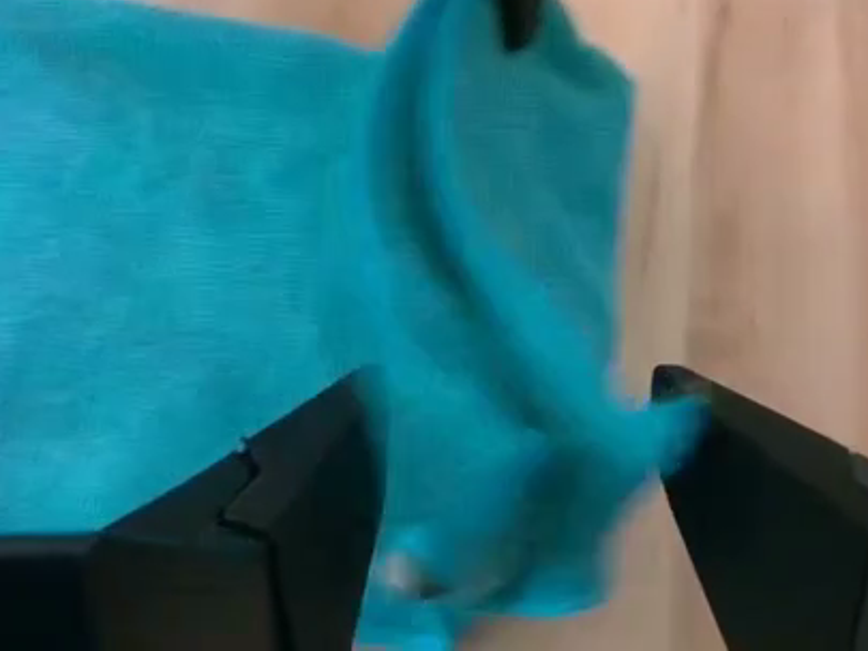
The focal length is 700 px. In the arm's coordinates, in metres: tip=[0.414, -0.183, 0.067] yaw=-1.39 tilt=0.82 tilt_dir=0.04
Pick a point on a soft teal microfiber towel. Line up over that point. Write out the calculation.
Soft teal microfiber towel: pixel (138, 213)
Where the gripper would land: (473, 459)
Offset right in the image ≈ -0.083 m
Offset up in the image ≈ 0.057 m
Image right, in the arm's axes = (cos(yaw), sin(yaw)) = (cos(-1.39), sin(-1.39)) = (0.180, -0.984)
Image up, in the arm's axes = (-sin(yaw), cos(yaw)) = (0.984, 0.180)
Move = offset right * image right + offset up * image up = -0.083 * (0.180, -0.984) + 0.057 * (0.984, 0.180) = (0.041, 0.092) m
Target = tip + move = (0.414, -0.183) + (0.041, 0.092) = (0.455, -0.091) m
Length of the move = sqrt(0.041^2 + 0.092^2) = 0.101 m
Already lined up (within 0.02 m)? 0.101 >= 0.02, so no
